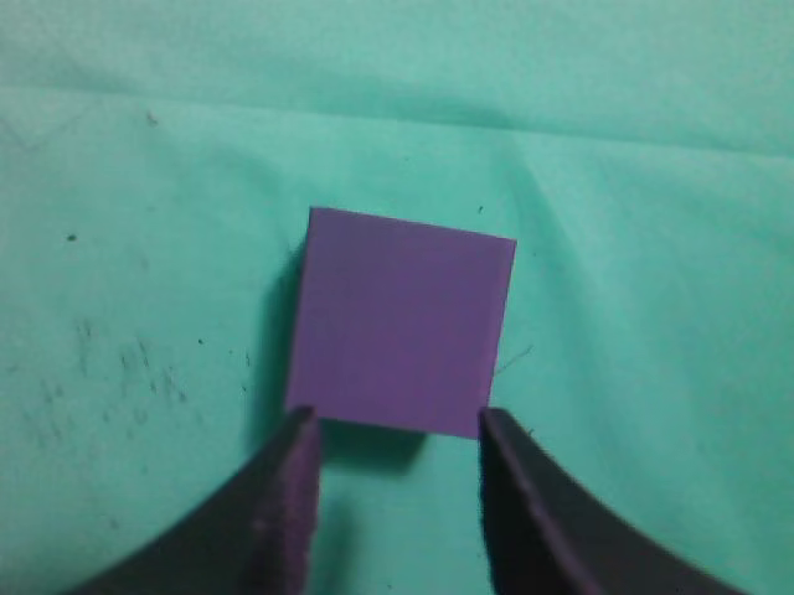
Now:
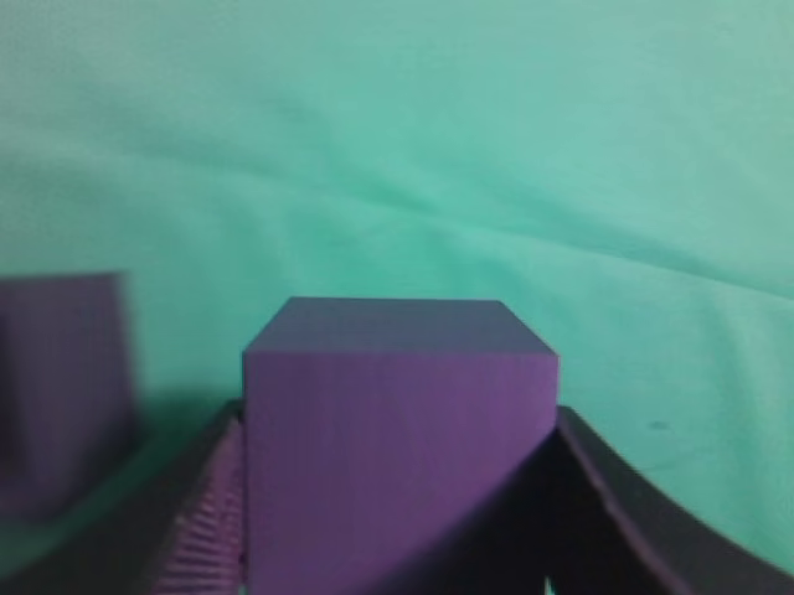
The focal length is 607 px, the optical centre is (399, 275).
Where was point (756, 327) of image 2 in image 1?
[570, 185]
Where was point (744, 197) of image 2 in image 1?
[528, 16]
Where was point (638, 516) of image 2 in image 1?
on the gripper
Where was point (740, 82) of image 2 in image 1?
out of view
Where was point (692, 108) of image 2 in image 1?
out of view
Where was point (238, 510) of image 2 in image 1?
on the gripper
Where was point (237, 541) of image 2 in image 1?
on the gripper
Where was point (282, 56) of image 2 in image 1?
out of view
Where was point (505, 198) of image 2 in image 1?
[218, 64]
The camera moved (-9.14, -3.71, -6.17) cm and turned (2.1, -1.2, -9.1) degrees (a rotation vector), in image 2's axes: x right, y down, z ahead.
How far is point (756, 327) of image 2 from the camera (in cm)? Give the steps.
Same point in image 1: (570, 185)
Lens distortion: small
With the camera's turn undone = (570, 185) rotated by (-2.1, 1.2, 9.1) degrees = (593, 236)
Shift in x = 593 - 756 = -163 px
Pixels from centre = 593 - 399 = 194 px
Depth = (focal length * move right - pixels from centre * move ahead) / shift = (607 * (-9.14) - 194 * (-6.17)) / (-163) = (-5547.98 - (-1196.98)) / (-163) = -4351 / (-163) = 26.7 cm
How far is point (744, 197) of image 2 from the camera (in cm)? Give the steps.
Same point in image 1: (528, 16)
Lens distortion: small
With the camera's turn undone = (528, 16) rotated by (-2.1, 1.2, 9.1) degrees = (577, 65)
Shift in x = 577 - 744 = -167 px
Pixels from centre = 577 - 399 = 178 px
Depth = (focal length * move right - pixels from centre * move ahead) / shift = (607 * (-9.14) - 178 * (-6.17)) / (-167) = (-5547.98 - (-1098.26)) / (-167) = -4449.72 / (-167) = 26.6 cm
